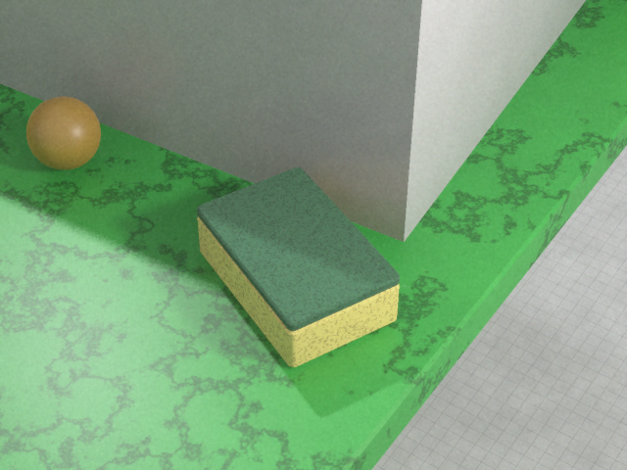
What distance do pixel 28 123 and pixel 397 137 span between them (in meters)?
0.219

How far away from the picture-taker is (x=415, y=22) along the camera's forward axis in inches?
23.47

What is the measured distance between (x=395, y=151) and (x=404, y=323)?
0.297 feet

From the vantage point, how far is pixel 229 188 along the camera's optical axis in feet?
2.387

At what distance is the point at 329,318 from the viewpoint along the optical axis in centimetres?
61.8

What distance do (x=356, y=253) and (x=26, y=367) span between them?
0.176 meters

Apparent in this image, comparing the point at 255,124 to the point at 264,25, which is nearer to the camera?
the point at 264,25

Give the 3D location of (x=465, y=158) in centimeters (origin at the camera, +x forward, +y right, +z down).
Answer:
(74.6, 9.1, -4.6)

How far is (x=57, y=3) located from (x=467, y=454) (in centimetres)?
93.0

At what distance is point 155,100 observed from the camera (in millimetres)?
730

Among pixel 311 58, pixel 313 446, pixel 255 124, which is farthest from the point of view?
pixel 255 124

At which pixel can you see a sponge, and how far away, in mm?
(298, 265), 634 mm

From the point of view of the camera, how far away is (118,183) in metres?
0.730

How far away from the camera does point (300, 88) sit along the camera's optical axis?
0.663 metres

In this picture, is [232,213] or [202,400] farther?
[232,213]

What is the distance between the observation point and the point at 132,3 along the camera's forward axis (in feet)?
2.262

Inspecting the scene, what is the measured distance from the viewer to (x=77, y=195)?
2.371 ft

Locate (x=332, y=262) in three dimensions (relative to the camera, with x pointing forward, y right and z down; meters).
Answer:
(0.636, 0.010, 0.014)
